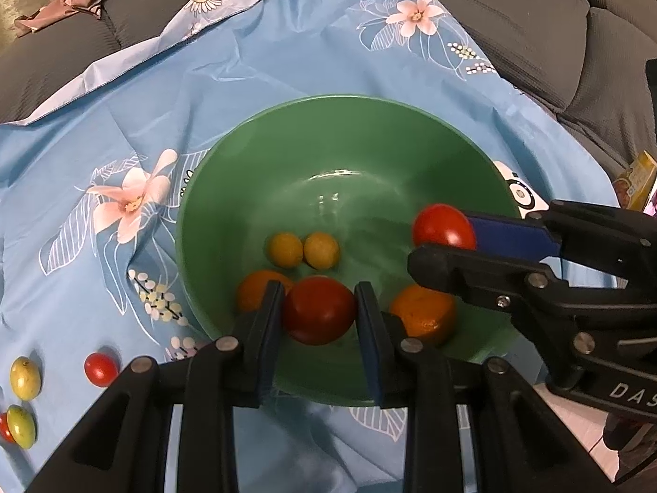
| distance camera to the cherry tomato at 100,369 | 0.141 metres |
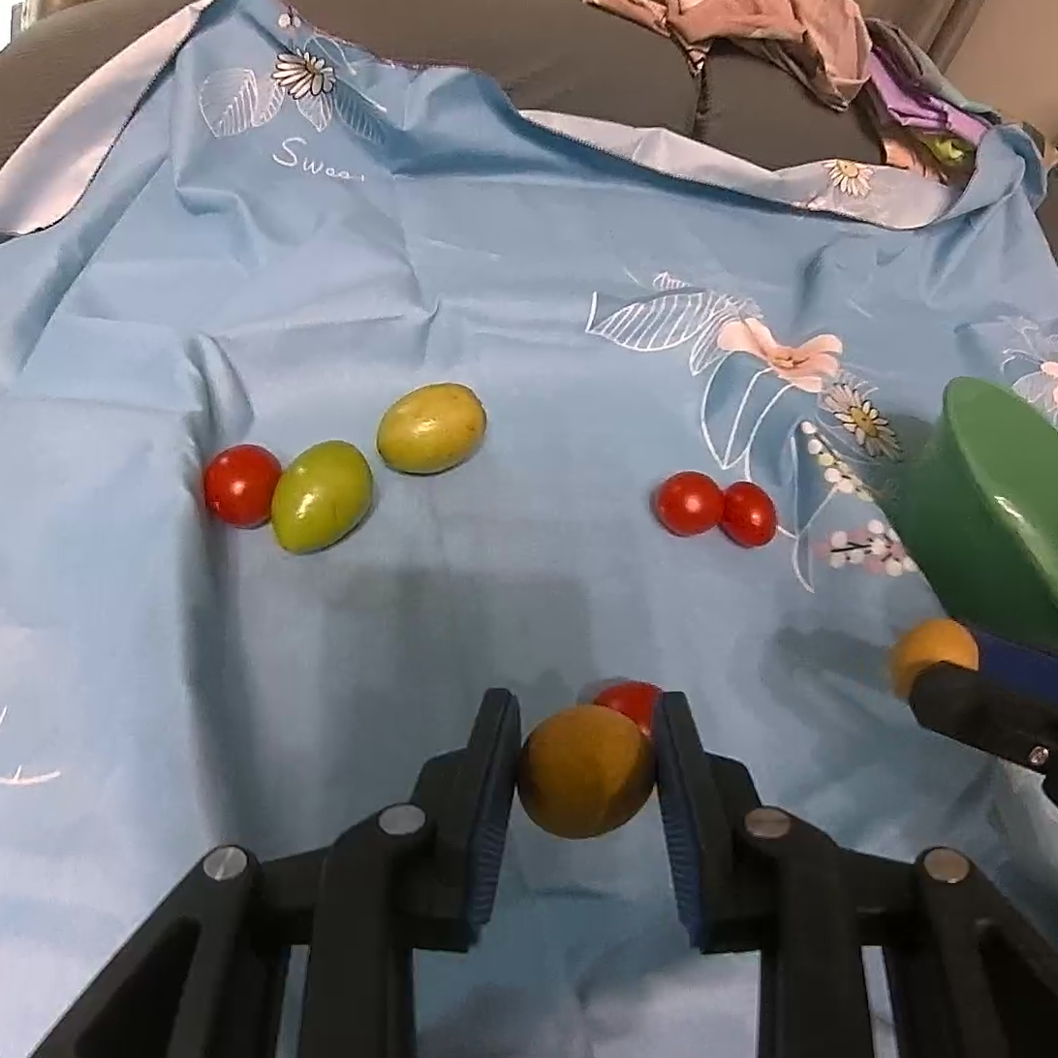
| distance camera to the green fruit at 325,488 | 0.189 metres |
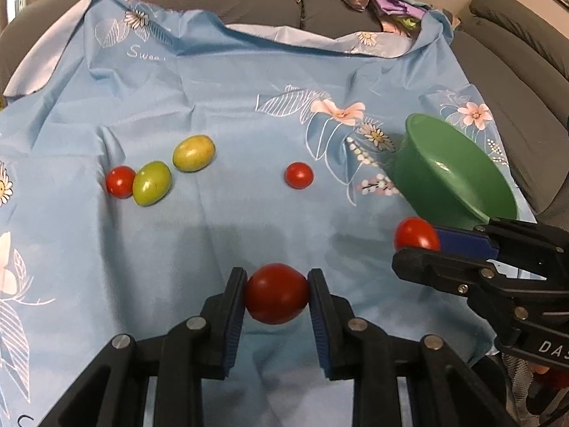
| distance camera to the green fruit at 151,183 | 0.201 metres |
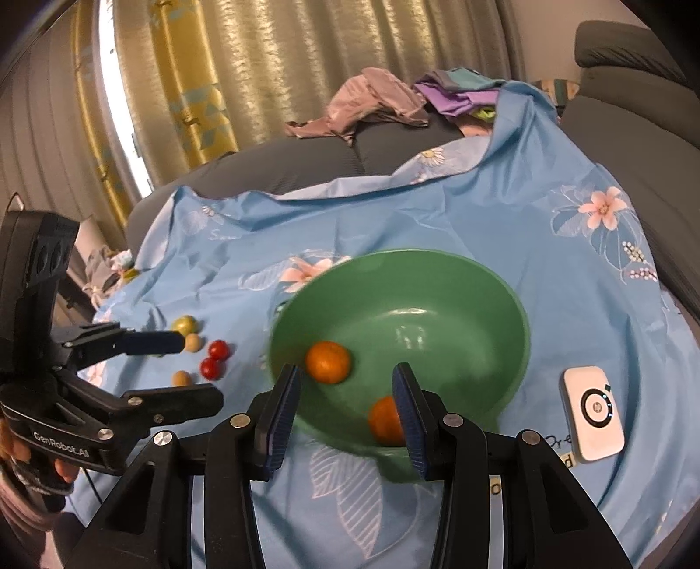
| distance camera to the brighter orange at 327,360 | 0.241 metres |
